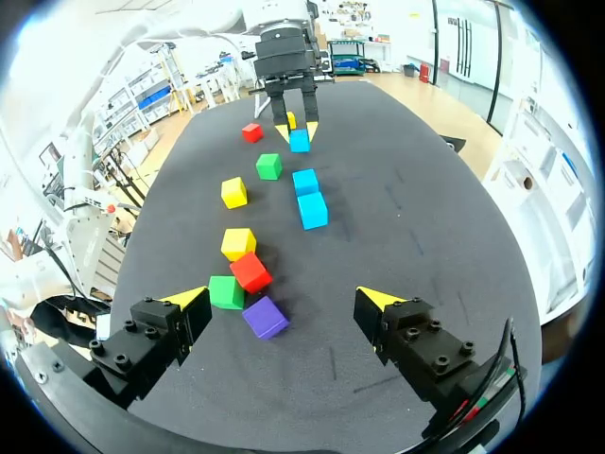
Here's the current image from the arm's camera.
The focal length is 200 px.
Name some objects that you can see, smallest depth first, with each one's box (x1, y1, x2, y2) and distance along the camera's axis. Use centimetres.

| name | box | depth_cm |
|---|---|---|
| purple cube | [243, 296, 289, 340] | 16.3 |
| green cube | [209, 276, 244, 309] | 18.3 |
| red cube | [230, 252, 272, 293] | 19.4 |
| yellow cube | [221, 228, 256, 262] | 21.6 |
| yellow cube | [221, 177, 248, 209] | 27.0 |
| green cube | [256, 153, 282, 181] | 29.3 |
| red cube | [242, 123, 264, 143] | 38.1 |

